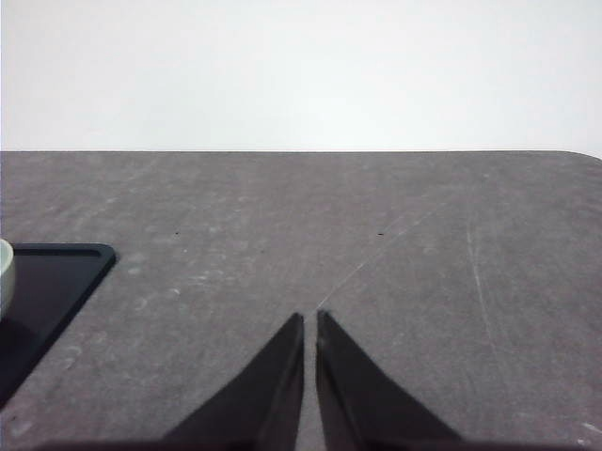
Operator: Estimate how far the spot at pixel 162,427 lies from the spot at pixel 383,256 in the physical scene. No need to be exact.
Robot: approx. 25cm
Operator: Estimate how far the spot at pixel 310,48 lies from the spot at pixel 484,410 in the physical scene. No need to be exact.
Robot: approx. 56cm
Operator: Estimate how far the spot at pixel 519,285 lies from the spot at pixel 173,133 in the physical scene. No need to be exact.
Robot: approx. 58cm
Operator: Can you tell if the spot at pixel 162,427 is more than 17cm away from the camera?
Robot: yep
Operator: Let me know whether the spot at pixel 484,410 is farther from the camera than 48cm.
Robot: nope
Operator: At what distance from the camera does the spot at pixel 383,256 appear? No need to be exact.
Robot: approx. 43cm
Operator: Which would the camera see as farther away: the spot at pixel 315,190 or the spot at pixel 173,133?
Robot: the spot at pixel 173,133
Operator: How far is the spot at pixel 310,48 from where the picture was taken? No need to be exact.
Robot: approx. 66cm
